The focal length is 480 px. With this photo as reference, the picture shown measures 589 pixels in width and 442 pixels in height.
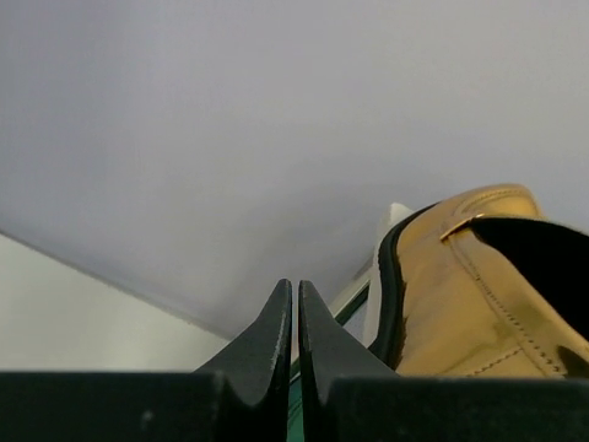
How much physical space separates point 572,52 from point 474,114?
0.087m

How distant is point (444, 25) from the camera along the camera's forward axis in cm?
38.7

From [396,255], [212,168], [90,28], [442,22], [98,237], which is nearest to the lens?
[396,255]

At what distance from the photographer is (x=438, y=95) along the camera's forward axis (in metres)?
0.419

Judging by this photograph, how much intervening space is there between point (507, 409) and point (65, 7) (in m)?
0.494

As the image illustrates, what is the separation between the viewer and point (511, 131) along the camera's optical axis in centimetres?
42.7

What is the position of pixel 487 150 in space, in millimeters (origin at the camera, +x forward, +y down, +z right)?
(440, -65, 178)

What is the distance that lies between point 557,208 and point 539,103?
11.3cm

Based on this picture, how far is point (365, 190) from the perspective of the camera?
48.2 cm

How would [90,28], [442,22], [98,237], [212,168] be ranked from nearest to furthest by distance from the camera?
[442,22], [90,28], [212,168], [98,237]

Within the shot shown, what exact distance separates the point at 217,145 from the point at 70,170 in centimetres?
17.6

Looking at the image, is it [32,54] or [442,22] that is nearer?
[442,22]

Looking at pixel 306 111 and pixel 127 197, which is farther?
pixel 127 197

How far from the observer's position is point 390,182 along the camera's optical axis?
1.551ft

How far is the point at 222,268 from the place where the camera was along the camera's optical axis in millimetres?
569

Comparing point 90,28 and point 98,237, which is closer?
point 90,28

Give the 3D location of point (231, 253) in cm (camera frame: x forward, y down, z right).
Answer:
(55.5, 3.8, -7.2)

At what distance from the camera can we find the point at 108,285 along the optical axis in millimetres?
601

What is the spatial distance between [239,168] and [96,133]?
0.152 m

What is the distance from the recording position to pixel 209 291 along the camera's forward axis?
1.949ft

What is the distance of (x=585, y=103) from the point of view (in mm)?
401

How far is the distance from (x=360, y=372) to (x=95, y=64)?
457mm

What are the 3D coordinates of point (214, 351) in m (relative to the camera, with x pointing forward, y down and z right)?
(0.598, 0.164, -0.100)
